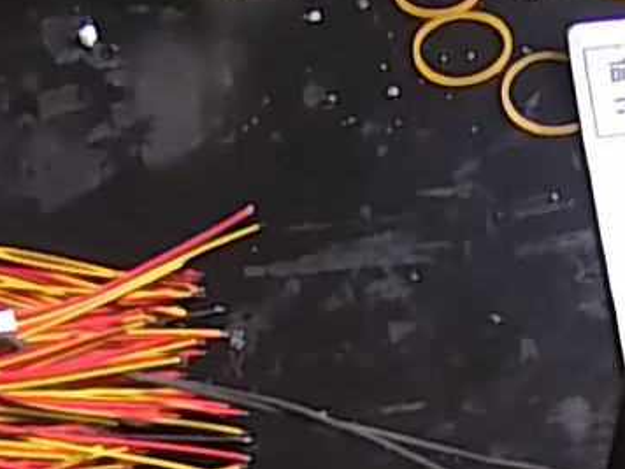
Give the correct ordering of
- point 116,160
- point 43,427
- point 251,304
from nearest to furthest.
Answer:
point 43,427
point 251,304
point 116,160

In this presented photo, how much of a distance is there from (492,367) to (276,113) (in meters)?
0.10

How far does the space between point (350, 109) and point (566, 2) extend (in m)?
0.08

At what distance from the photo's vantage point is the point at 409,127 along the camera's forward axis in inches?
11.59

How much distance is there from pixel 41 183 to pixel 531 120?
146 mm

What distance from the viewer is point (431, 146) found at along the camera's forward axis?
0.29 metres

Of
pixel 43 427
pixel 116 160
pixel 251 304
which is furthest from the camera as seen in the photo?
pixel 116 160

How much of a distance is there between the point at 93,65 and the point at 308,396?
0.14m

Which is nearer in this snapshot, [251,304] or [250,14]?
[251,304]

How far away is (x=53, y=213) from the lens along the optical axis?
297 millimetres

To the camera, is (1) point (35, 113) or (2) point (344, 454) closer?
(2) point (344, 454)

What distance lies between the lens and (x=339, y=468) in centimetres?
24.7

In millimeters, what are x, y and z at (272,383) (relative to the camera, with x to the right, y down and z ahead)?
(-10, 38, 260)

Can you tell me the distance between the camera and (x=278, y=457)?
0.25 m

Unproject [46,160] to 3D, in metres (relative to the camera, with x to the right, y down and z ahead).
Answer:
(-0.079, -0.022, 0.308)

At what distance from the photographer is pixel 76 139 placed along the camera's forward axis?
311mm

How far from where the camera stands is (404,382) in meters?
0.26

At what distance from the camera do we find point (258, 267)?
0.28m

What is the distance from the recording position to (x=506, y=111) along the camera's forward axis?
0.961 ft

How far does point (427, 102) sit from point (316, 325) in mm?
78

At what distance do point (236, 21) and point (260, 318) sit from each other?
108 mm

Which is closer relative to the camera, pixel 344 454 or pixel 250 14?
pixel 344 454

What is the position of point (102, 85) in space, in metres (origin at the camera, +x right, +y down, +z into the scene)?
(-0.066, -0.047, 0.322)
